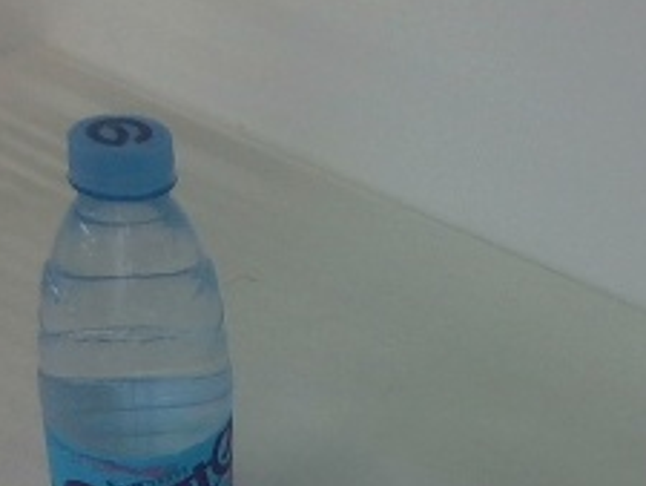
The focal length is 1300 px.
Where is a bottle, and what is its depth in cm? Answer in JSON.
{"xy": [136, 363], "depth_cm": 41.5}
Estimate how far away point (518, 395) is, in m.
0.60
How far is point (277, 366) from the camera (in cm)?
59.1
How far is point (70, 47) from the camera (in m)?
0.85
